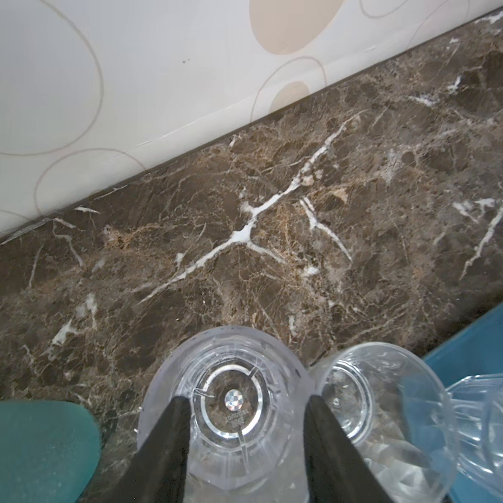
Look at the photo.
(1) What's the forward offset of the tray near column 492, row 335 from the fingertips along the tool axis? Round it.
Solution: 11 cm
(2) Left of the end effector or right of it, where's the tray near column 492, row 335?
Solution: right
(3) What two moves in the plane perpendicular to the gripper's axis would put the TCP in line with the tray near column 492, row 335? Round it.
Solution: 20 cm right, then 8 cm down
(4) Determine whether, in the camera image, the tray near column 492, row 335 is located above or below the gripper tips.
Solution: above
